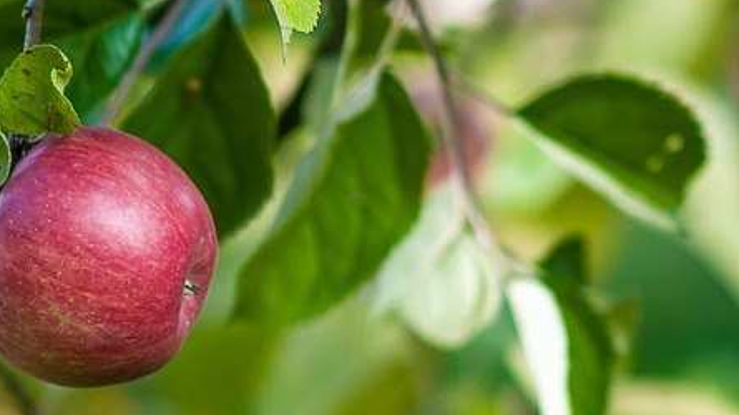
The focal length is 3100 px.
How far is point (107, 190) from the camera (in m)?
0.832
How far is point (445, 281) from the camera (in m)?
1.055
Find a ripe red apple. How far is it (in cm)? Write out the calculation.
Position in the image: (92, 261)
Endpoints: (44, 382), (143, 140)
Size in the image = √((143 - 44)² + (382 - 140)²) = 261 px
True size ≈ 7.1 cm
Distance from the camera = focal length × true size / size in the image = 3100 × 7.1 / 261 = 84.3 cm
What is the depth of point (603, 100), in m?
1.091
